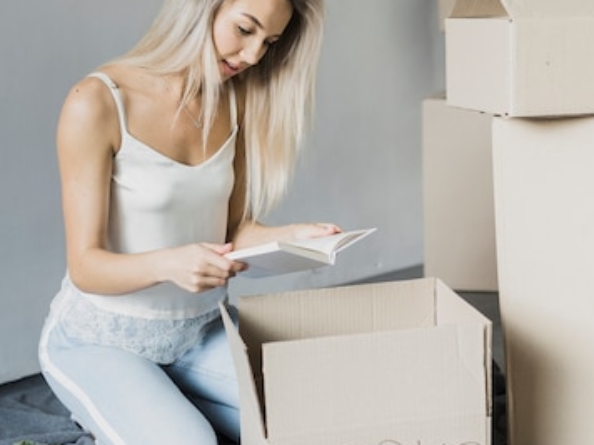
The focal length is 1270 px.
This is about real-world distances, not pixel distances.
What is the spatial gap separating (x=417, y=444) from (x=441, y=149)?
5.04 ft

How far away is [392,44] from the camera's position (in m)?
3.95

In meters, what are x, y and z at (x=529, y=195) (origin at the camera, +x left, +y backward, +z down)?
(-0.39, -2.12, -0.04)

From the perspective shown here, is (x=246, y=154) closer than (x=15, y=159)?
Yes

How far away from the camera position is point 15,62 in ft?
9.49

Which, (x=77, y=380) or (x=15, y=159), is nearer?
(x=77, y=380)

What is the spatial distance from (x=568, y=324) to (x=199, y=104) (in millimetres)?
765

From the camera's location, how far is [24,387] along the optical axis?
9.49 feet

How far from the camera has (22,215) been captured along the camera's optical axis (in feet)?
9.68

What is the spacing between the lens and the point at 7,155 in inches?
114

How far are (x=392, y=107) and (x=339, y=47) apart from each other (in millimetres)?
317

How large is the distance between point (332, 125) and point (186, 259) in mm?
1853

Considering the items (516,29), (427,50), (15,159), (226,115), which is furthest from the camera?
(427,50)

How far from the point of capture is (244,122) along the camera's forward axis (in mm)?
2383

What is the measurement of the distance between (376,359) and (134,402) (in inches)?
20.3

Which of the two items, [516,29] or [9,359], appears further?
[9,359]

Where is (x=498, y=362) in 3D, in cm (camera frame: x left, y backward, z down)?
(-47, -295, 33)

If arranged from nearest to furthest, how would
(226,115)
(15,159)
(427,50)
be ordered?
(226,115) < (15,159) < (427,50)

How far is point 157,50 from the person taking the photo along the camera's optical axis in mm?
2230

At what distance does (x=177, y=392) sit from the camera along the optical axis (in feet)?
7.38

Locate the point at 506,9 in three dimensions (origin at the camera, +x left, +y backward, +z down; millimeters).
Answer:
(-335, -2026, -342)

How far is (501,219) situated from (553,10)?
0.36 m

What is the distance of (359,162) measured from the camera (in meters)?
3.90
